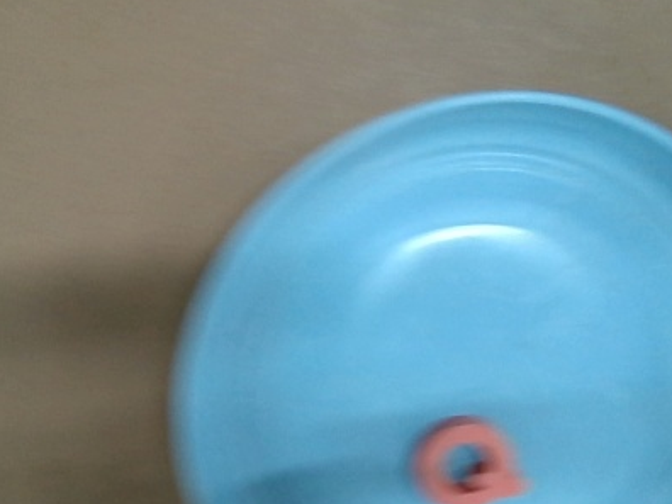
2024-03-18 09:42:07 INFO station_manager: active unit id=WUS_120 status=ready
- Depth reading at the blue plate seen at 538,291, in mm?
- 221 mm
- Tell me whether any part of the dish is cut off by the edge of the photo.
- Yes, the dish runs past the edge of the photo.
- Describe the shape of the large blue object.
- It is round, with a raised rim.
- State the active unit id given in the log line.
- The active unit id is WUS_120.
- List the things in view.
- Blue dish, pinkish-red letter, brownish surface
